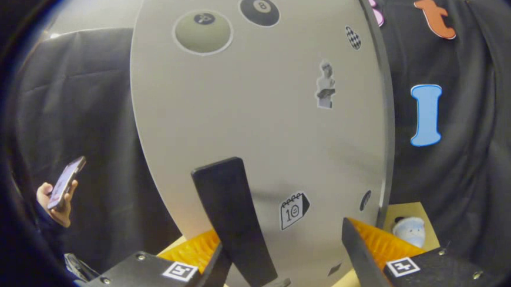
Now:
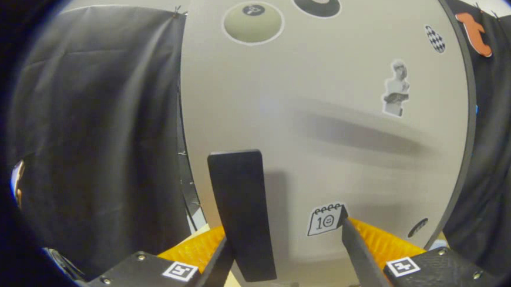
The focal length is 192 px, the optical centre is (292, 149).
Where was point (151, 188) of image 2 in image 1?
[150, 190]
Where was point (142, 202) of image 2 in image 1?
[143, 204]
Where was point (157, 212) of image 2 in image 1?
[157, 212]
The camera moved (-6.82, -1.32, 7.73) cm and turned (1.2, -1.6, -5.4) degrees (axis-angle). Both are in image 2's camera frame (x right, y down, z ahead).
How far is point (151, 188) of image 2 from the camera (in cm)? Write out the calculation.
Match in image 1: (150, 190)
Lens distortion: too large to triangulate
Depth by eye ≈ 59.3 cm
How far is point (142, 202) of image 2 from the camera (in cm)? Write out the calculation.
Match in image 1: (143, 204)
Lens distortion: too large to triangulate
Depth by eye ≈ 55.0 cm
